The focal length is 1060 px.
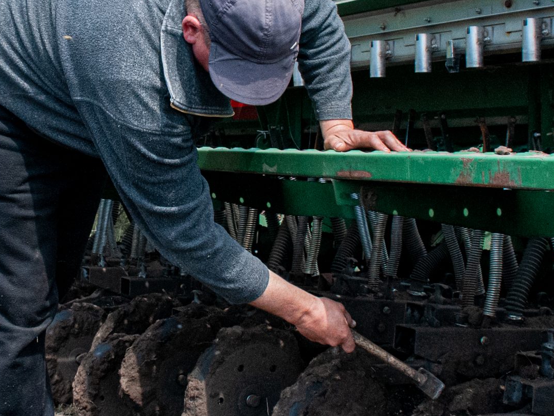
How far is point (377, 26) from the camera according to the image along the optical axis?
4060 millimetres

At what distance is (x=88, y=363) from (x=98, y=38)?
1794 millimetres

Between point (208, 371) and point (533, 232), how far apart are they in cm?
117

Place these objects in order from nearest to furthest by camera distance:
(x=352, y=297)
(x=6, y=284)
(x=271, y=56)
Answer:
(x=271, y=56) → (x=6, y=284) → (x=352, y=297)

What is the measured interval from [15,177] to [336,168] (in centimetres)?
83

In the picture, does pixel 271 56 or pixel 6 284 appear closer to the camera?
pixel 271 56

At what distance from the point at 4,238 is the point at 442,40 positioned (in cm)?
177

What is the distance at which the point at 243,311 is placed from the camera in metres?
3.77

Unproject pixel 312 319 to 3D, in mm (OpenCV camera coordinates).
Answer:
(85, 271, 2571)

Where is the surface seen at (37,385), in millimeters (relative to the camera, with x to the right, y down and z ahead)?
(-648, 480, 2858)

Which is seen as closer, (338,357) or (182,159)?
(182,159)

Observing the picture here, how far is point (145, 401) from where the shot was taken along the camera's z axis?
365 cm

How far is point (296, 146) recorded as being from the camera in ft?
16.4

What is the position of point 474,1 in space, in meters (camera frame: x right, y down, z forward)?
(0.67, -0.70, 3.59)

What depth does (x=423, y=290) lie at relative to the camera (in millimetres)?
3547

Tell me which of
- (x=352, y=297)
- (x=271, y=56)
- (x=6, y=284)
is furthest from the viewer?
(x=352, y=297)

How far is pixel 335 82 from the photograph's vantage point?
297 cm

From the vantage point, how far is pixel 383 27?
4026 mm

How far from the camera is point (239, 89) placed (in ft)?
7.66

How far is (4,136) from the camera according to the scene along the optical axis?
2.72m

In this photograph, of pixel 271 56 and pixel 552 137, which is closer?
pixel 271 56

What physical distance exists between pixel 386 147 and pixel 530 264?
72 cm

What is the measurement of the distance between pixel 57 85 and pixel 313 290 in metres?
1.51
